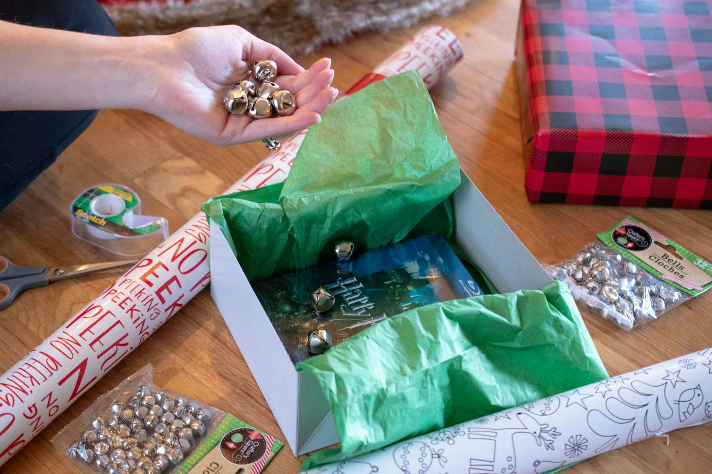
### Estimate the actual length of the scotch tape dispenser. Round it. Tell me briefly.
The longest measurement of the scotch tape dispenser is around 4 in.

